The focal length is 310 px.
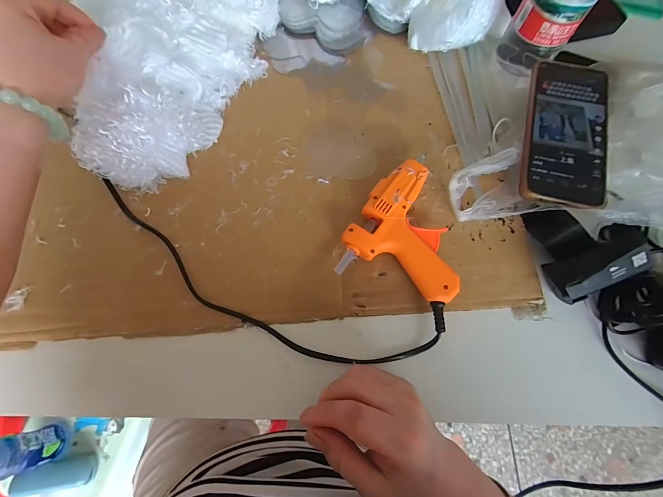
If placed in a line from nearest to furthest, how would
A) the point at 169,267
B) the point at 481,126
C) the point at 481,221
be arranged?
the point at 169,267 < the point at 481,221 < the point at 481,126

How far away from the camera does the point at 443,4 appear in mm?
349

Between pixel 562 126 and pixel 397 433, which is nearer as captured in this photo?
pixel 397 433

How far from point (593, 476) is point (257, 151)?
1.277m

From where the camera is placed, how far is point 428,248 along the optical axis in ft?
0.914

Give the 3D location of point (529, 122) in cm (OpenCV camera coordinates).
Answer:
(21.0, -13.4, 32.8)

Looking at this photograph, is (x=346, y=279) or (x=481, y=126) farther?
(x=481, y=126)

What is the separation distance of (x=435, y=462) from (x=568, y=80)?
0.399m

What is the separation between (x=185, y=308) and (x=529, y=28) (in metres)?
0.450

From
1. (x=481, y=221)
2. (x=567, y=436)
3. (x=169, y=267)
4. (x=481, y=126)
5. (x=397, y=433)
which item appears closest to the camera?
(x=397, y=433)

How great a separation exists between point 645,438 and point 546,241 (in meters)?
1.152

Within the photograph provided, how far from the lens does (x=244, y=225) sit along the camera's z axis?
1.009 ft

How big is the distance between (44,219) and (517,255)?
0.465 m

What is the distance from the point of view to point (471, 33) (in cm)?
36.1

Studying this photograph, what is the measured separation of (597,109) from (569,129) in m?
0.042

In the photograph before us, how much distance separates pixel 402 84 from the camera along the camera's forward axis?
37.9 centimetres

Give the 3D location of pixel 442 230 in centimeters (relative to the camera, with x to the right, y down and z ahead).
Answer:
(10.7, -1.7, 29.9)

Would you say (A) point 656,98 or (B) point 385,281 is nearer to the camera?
(B) point 385,281

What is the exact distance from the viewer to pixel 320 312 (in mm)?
286

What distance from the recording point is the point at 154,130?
30.7 centimetres

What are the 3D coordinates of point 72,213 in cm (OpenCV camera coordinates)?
(-25.8, -3.5, 30.9)

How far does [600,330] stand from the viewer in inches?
11.07

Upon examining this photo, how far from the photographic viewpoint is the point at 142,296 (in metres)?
0.282
